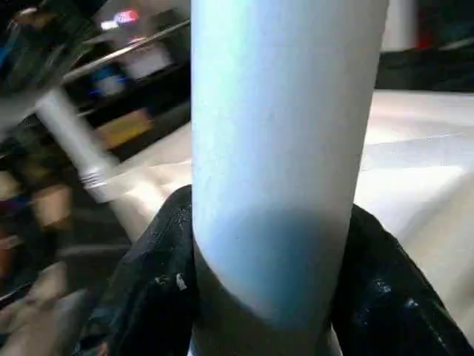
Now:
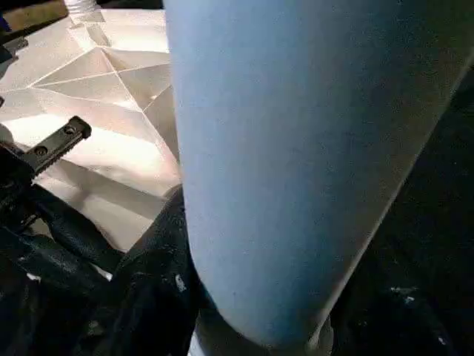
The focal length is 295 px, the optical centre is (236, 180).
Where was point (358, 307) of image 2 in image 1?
on the gripper
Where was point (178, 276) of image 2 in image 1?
on the gripper
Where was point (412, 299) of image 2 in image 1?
on the gripper
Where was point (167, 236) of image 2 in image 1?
on the gripper
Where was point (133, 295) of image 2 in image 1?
on the gripper
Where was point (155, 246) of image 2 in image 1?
on the gripper
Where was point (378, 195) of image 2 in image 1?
on the gripper
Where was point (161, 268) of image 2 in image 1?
on the gripper
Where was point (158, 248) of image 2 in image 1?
on the gripper
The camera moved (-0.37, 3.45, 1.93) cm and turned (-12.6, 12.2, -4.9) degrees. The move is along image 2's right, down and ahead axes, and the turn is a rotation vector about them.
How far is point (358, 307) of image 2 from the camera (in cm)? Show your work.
Match in image 1: it moves with the camera, so can't triangulate
Depth ≈ 6.8 cm
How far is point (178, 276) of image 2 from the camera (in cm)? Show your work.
Match in image 1: it moves with the camera, so can't triangulate
Depth ≈ 6.8 cm
